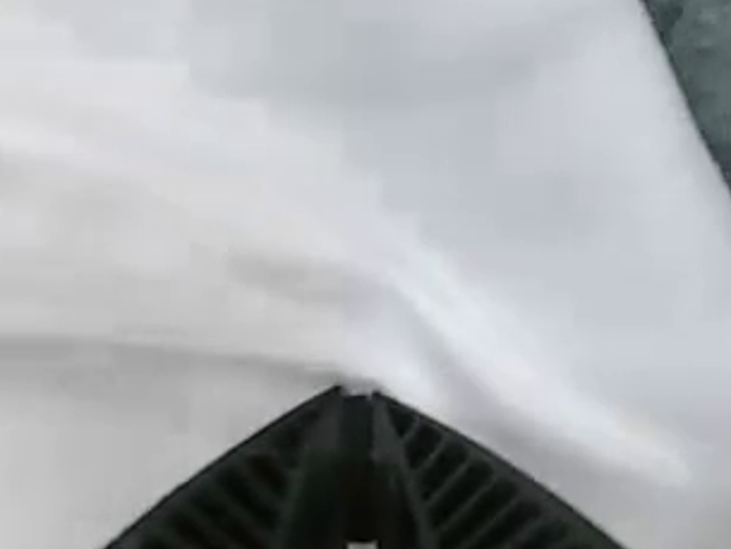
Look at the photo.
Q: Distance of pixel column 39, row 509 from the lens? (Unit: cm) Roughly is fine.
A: It's roughly 14 cm from the lens.
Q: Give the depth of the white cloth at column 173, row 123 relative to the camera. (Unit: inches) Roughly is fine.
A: I'd say 5 in.
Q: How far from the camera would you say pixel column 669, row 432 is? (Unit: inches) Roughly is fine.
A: It's about 5 in away.
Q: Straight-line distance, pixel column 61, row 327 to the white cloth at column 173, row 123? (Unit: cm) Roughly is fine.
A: That's roughly 3 cm.
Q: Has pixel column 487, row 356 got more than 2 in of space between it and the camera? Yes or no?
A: yes
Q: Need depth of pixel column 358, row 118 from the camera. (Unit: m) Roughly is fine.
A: Approximately 0.12 m.
